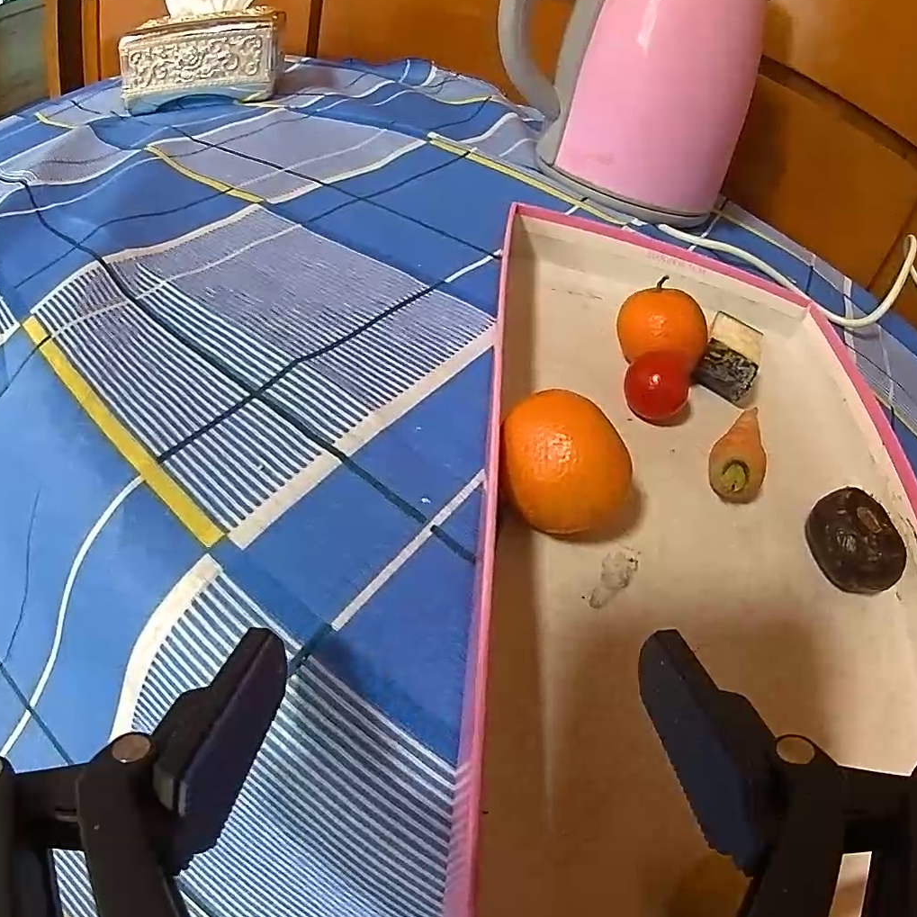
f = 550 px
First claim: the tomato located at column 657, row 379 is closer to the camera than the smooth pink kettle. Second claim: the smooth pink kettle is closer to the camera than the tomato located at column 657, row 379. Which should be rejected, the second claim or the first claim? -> the second claim
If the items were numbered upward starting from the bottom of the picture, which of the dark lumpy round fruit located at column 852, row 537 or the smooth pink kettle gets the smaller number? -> the dark lumpy round fruit
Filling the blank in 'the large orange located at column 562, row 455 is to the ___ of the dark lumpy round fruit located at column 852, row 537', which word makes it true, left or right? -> left
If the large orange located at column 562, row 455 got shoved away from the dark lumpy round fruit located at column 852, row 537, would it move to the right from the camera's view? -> no
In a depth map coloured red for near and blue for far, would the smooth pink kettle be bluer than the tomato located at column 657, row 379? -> yes
